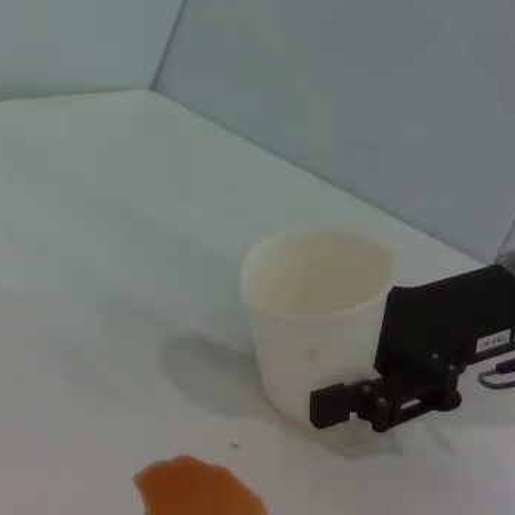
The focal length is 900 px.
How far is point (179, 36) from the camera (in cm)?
98.2
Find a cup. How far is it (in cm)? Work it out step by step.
Position in the image: (315, 287)
Edges: (289, 416), (326, 229)
Apparent size = √((326 - 289)² + (416 - 229)²) = 191 px
Actual size ≈ 9.8 cm
Distance from the camera = focal length × actual size / apparent size = 900 × 9.8 / 191 = 46.2 cm
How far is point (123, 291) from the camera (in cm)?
52.3
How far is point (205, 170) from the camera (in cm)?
80.0
